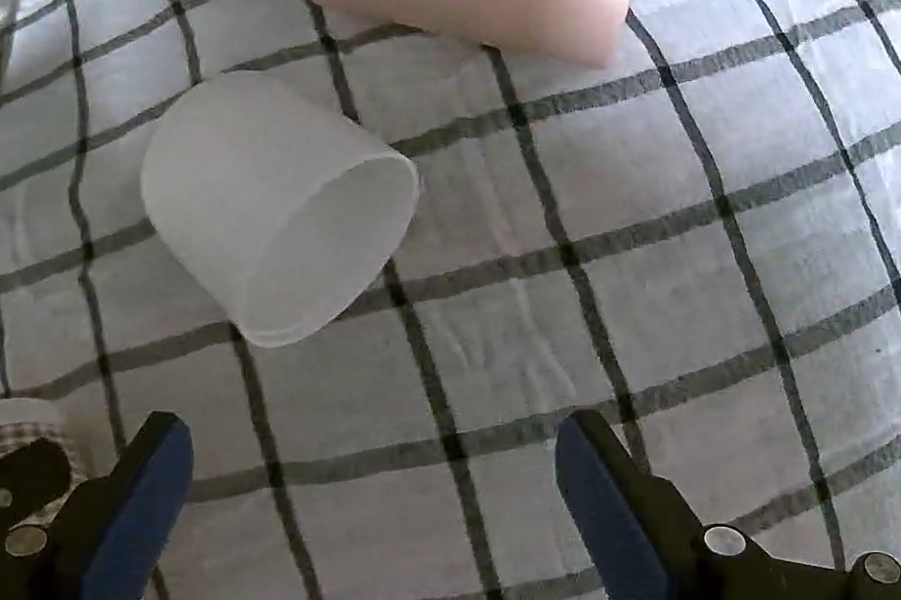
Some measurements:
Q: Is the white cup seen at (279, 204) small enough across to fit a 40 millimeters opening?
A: nope
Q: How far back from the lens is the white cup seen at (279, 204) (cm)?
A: 14.0 centimeters
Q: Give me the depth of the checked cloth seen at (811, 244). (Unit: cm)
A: 16.6 centimeters
